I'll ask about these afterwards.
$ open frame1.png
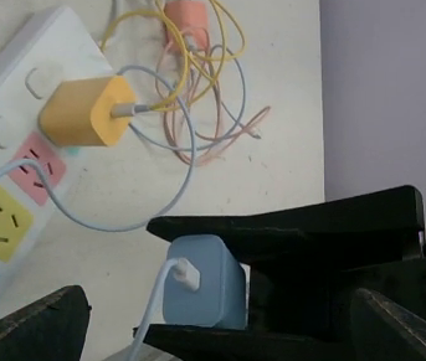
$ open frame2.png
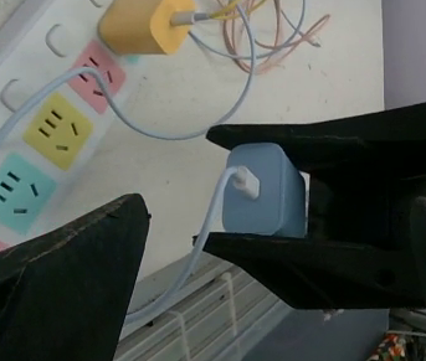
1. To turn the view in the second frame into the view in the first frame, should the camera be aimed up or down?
Up
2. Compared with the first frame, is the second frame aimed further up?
No
